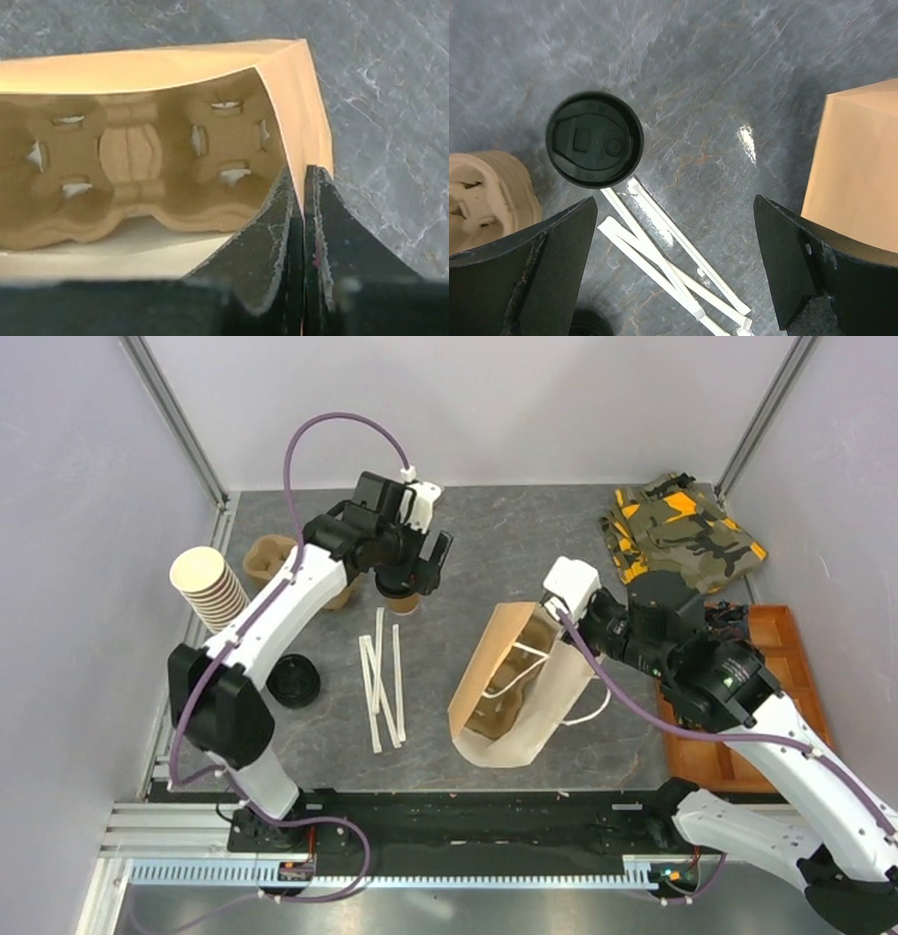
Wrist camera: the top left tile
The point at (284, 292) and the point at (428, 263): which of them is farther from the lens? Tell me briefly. That's the point at (428, 263).
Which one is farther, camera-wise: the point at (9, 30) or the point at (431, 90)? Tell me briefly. It's the point at (431, 90).
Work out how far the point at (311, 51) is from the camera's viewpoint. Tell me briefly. Its depth is about 491 mm.
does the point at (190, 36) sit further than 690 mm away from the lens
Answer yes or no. no
